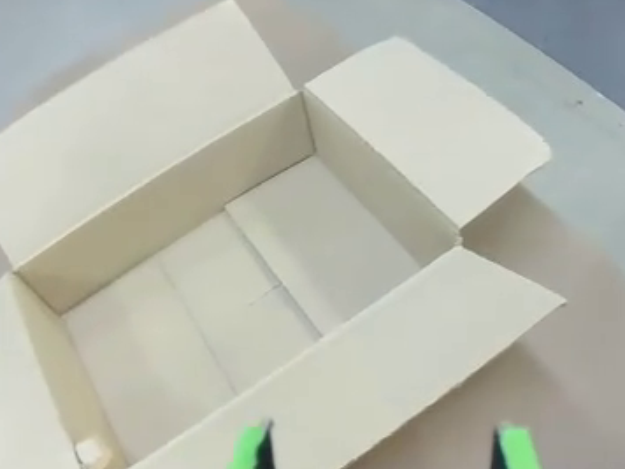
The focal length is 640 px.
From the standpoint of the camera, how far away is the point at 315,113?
0.651 meters

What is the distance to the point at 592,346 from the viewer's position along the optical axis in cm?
51.6

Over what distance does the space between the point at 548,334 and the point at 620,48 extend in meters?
1.700

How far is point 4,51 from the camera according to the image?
8.494 ft

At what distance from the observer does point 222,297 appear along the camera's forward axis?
0.652m

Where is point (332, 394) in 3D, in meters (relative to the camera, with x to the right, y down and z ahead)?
(0.014, 0.114, 0.449)

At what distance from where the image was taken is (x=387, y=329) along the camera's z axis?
0.479 m

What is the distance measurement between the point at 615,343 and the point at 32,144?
0.585m

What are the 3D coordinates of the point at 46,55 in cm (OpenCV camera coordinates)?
(-110.4, -75.8, 244.9)

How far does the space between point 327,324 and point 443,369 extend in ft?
0.593

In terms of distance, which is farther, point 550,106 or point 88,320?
point 550,106

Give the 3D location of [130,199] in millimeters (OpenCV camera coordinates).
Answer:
(-181, -37, 620)

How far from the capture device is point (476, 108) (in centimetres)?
56.1

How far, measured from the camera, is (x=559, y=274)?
0.565m

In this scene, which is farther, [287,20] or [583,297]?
[287,20]

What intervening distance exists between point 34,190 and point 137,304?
0.169 metres

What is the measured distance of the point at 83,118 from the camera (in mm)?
613

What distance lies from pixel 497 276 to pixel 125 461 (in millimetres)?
381

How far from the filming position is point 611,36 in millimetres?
1908

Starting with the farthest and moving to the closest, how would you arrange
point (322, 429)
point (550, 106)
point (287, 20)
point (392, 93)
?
point (550, 106)
point (287, 20)
point (392, 93)
point (322, 429)

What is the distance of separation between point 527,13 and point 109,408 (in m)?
1.987

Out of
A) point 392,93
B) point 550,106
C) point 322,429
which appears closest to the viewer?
point 322,429

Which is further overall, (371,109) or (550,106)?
(550,106)
